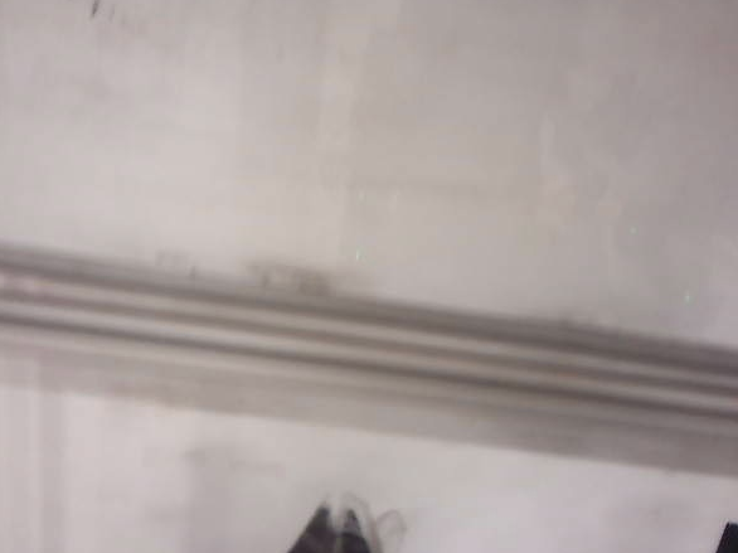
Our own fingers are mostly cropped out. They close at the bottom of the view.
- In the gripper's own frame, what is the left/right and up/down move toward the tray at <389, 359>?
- right by 0.8cm, down by 17.0cm
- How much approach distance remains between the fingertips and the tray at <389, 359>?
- 28.8cm
